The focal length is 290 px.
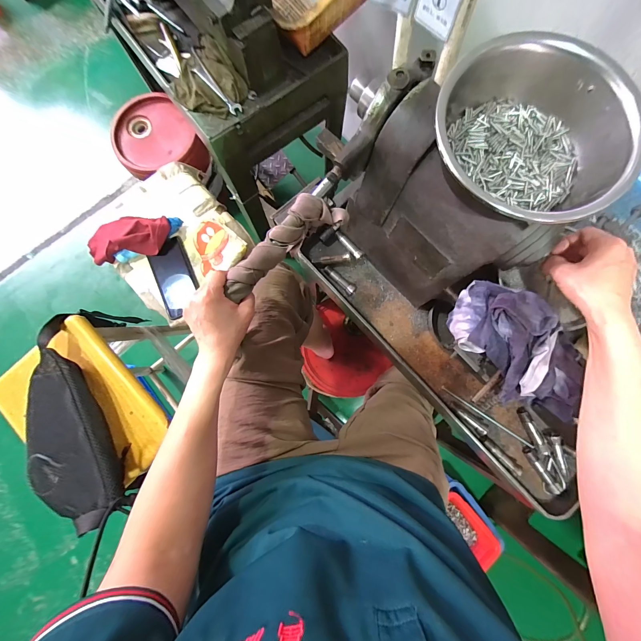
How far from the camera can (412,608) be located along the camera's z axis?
0.192m

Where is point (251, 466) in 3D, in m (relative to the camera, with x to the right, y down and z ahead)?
(-0.093, 0.198, 0.392)

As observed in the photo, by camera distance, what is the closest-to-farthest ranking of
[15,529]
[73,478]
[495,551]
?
[73,478], [495,551], [15,529]

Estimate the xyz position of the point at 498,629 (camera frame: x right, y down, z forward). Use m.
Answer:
(0.120, 0.208, 0.195)

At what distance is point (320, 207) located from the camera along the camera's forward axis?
1.199ft

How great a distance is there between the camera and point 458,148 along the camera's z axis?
0.303 metres

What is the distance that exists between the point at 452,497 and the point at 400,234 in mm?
1040

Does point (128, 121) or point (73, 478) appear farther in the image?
point (128, 121)

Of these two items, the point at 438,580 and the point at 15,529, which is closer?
the point at 438,580

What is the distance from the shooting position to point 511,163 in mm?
301

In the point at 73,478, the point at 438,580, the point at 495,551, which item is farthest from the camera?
the point at 495,551

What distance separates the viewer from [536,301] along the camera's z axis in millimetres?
333

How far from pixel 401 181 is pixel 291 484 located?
39.7 centimetres

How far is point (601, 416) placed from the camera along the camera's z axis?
10.88 inches

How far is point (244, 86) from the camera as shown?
59.9 centimetres

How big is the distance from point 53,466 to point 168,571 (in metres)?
0.376

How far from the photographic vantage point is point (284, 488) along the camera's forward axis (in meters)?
0.337

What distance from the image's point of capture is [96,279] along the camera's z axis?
1.353m

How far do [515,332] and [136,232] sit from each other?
667 mm

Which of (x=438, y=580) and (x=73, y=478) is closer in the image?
(x=438, y=580)

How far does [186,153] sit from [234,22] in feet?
1.848

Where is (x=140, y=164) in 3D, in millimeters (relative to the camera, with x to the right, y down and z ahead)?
(-632, -551, 1018)

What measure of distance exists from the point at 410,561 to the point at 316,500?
112mm
